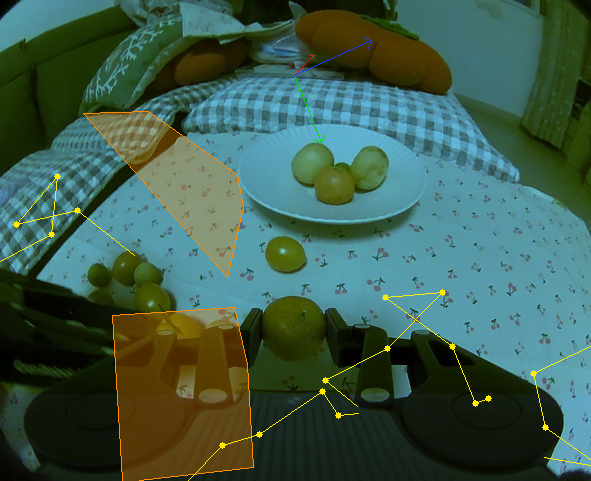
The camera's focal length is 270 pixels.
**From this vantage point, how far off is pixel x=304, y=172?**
The distance between the lens and pixel x=304, y=172 is 12 inches.

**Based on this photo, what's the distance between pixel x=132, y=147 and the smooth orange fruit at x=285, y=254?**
The real-world distance between pixel x=132, y=147 and the smooth orange fruit at x=285, y=254 is approximately 15 inches.

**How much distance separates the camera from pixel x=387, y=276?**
Measured from the camera, pixel x=387, y=276 is 9 inches away.

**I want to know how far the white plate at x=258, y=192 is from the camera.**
The camera is separated from the white plate at x=258, y=192 by 11 inches.

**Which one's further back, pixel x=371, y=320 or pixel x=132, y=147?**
For pixel x=371, y=320 versus pixel x=132, y=147, the deeper object is pixel x=132, y=147.

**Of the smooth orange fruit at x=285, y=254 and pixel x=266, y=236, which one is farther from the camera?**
Of pixel x=266, y=236 and the smooth orange fruit at x=285, y=254, the more remote from the camera is pixel x=266, y=236.

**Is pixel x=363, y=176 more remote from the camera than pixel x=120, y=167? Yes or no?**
no

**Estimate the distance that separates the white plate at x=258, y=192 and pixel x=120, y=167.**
In the real scene, the white plate at x=258, y=192 and pixel x=120, y=167 are separated by 11 inches, point to point.

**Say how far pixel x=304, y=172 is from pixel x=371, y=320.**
The 3D distance between pixel x=304, y=172 and pixel x=371, y=320 comes to 7 inches.

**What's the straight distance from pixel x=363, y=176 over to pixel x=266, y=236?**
From pixel x=363, y=176 to pixel x=266, y=236 it is 5 inches.

